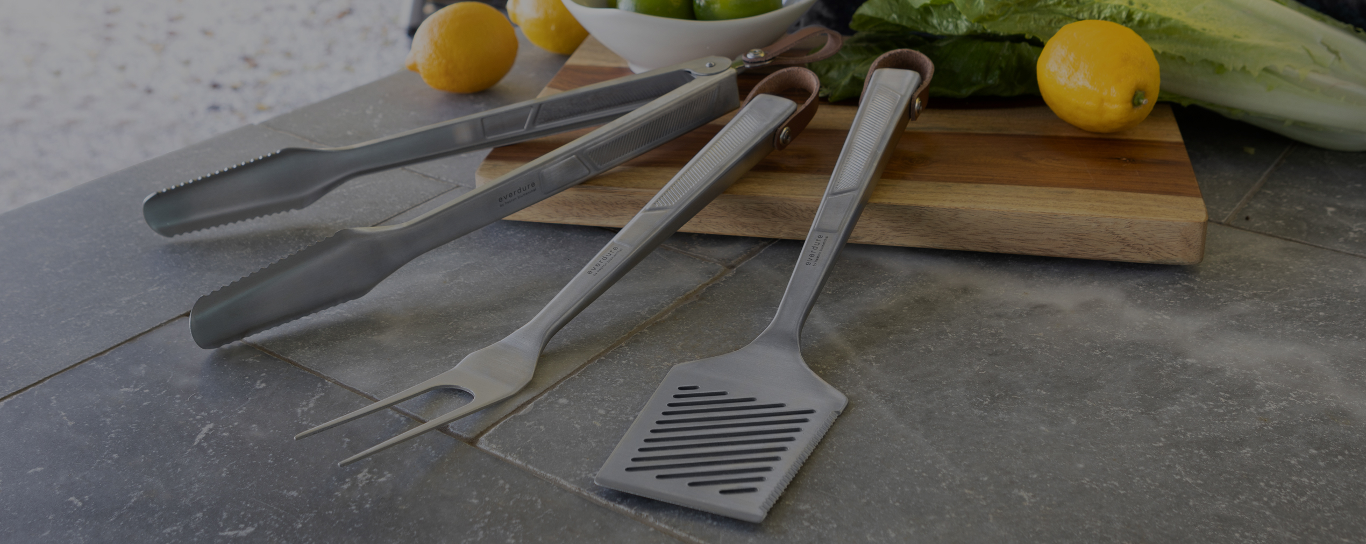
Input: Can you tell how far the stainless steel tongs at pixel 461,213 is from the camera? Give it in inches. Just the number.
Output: 23.3
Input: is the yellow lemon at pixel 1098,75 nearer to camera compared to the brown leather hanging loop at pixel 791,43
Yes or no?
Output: Yes
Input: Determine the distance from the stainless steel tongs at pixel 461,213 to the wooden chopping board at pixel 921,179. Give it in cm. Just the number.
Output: 25.9
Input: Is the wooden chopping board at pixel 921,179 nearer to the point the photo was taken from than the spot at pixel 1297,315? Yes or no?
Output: No
